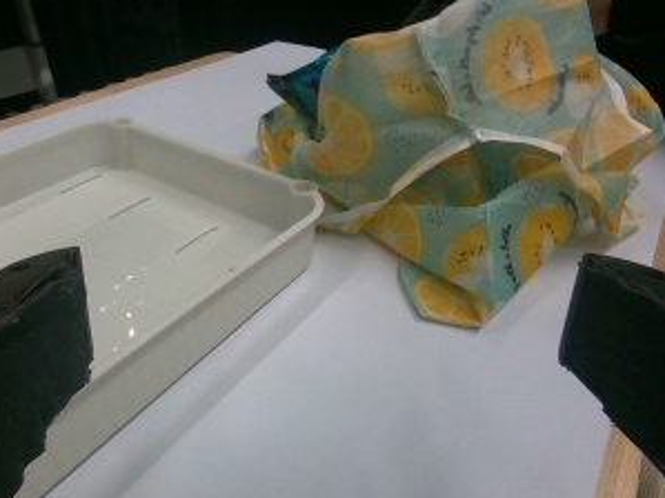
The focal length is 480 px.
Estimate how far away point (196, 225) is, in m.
0.311
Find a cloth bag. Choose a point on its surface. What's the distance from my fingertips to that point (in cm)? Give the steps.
Where the fingertips would meet: at (321, 283), depth ≈ 11.4 cm
Cloth bag: at (479, 152), depth ≈ 25.9 cm
Forward = object depth − fingertip depth = 25.9 − 11.4 = 14.5 cm
Right of the fingertips ≈ 9.7 cm
Down from the fingertips ≈ -6.1 cm
Total distance = √(forward² + right² + down²) = √(14.5² + 9.7² + (-6.1)²) = 18.5 cm
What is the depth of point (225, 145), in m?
0.419
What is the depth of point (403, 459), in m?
0.186
